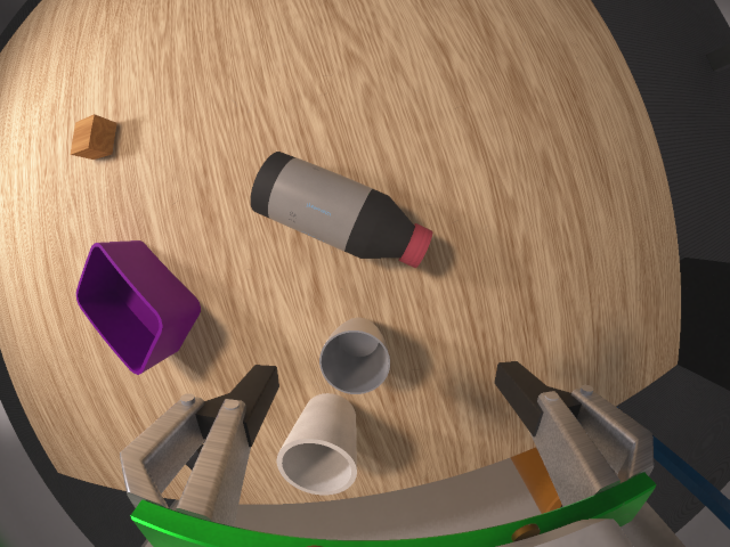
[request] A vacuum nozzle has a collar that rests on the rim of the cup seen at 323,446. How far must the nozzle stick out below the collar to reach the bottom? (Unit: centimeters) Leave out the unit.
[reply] 7.0
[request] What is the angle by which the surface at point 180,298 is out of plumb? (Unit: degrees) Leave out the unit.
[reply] 0
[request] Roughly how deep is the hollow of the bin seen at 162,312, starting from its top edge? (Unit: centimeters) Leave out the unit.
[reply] 5.7
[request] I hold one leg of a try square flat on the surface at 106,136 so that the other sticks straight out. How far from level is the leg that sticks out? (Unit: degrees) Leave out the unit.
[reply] 0
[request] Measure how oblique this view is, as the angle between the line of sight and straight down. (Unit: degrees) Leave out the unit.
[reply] 7
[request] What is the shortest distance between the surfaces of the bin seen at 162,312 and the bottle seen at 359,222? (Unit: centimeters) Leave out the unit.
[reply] 10.5
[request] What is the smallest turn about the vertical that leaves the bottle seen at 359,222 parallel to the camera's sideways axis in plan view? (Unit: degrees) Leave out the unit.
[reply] 24
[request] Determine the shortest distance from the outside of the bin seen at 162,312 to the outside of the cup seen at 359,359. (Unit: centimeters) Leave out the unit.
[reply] 12.6
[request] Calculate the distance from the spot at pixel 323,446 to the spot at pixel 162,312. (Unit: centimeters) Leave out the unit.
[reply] 17.9
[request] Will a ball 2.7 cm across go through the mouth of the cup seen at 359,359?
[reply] Yes
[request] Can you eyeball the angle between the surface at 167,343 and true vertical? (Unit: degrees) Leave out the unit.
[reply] 0
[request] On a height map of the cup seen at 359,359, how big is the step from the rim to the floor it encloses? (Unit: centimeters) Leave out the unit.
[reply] 5.3
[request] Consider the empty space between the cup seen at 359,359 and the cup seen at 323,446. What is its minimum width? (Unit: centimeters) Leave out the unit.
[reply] 3.2
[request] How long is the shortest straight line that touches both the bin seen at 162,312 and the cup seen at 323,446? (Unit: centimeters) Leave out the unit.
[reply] 12.6
